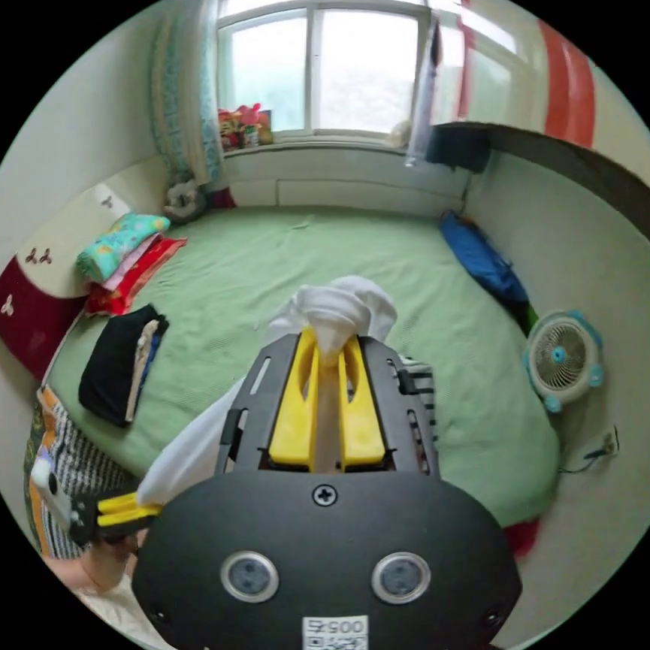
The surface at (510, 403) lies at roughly 42.7 cm from the camera.
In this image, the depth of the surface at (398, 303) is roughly 70.0 cm.
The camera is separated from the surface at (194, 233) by 118.3 cm.
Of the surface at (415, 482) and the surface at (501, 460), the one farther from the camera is the surface at (501, 460).
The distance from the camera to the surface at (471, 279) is 79.5 cm.
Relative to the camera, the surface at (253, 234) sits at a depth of 109.4 cm.
